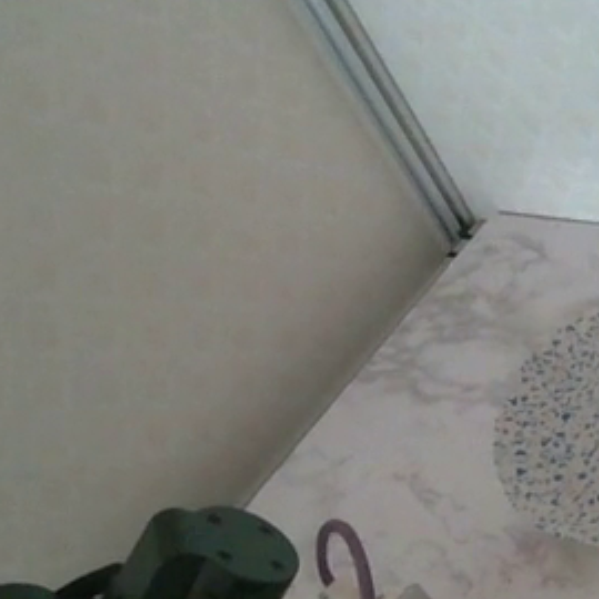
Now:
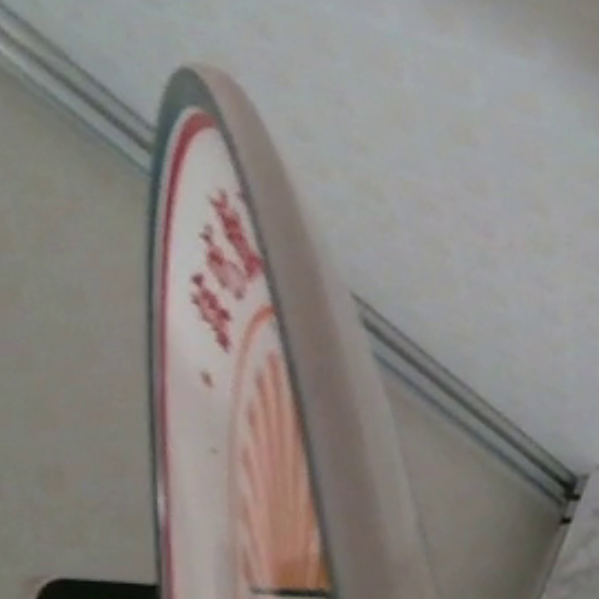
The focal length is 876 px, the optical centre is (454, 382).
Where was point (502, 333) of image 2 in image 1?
[454, 34]
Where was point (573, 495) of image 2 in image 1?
[466, 235]
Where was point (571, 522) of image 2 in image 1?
[457, 256]
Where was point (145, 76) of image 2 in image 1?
out of view
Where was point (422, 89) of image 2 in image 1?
out of view
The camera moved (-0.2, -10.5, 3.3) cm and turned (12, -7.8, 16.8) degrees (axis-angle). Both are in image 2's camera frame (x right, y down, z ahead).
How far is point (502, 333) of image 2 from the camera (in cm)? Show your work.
Match in image 1: (454, 34)
Lens distortion: small
Without the rotation = (454, 34) rotated by (-12, 7.8, -16.8) degrees = (500, 227)
Disparity in y = 227 - 333 = -106 px
Pixels from centre = 227 - 382 = -155 px
Depth = (focal length · move down - pixels from centre · move ahead) / disparity = (876 · (-10.5) - (-155) · 3.3) / (-106) = (-9198 - (-511.5)) / (-106) = -8686.5 / (-106) = 81.9 cm
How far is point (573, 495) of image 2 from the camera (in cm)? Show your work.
Match in image 1: (466, 235)
Lens distortion: small
Without the rotation = (466, 235) rotated by (-12, 7.8, -16.8) degrees = (568, 402)
Disparity in y = 402 - 495 = -93 px
Pixels from centre = 402 - 382 = 20 px
Depth = (focal length · move down - pixels from centre · move ahead) / disparity = (876 · (-10.5) - 20 · 3.3) / (-93) = (-9198 - 66) / (-93) = -9264 / (-93) = 99.6 cm
